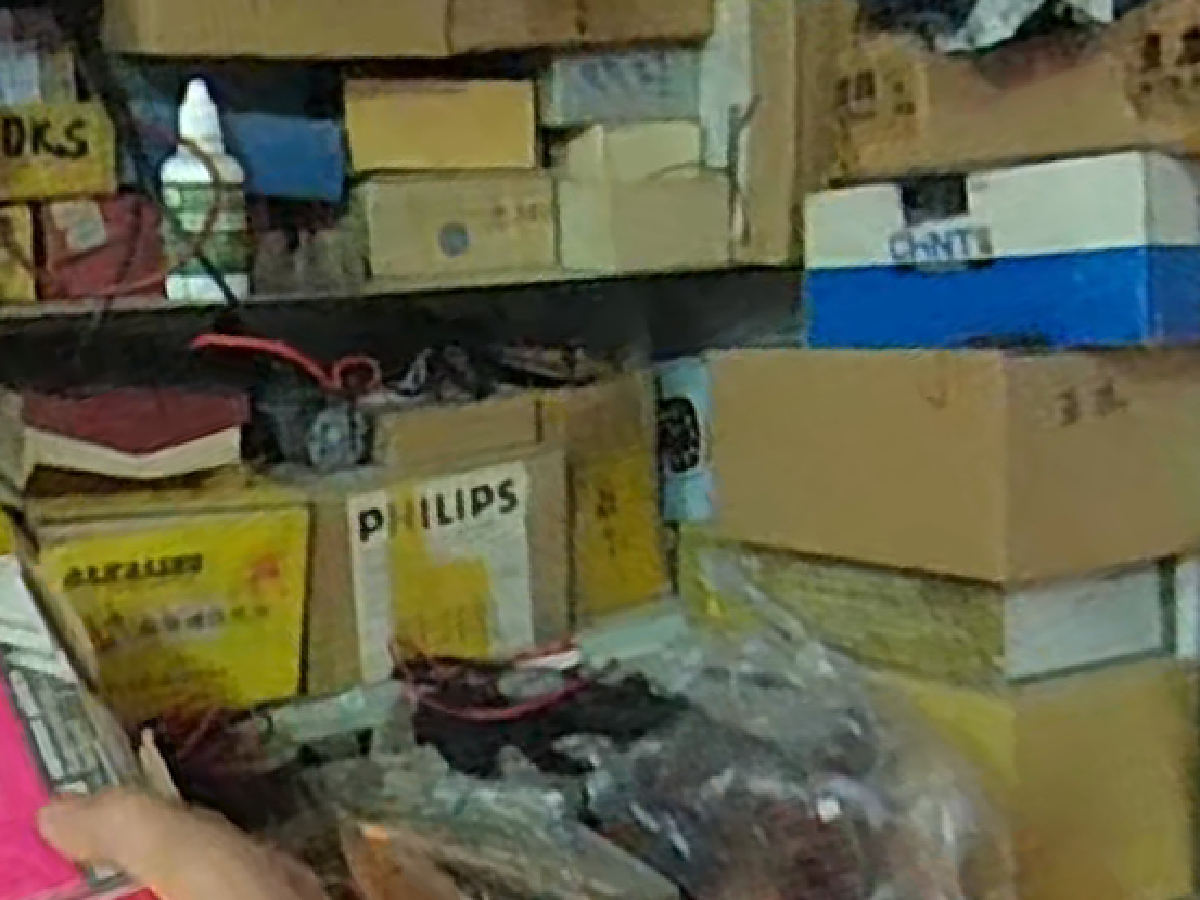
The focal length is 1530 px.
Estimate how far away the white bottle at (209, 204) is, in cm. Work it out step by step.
Endpoints: (194, 77), (210, 304)
Actual span ≈ 9.8 cm
Span in the image = sqrt((210 - 194)^2 + (304 - 77)^2) = 228 px
Distance from the camera = focal length * actual span / span in the image = 1530 * 9.8 / 228 = 65.8 cm
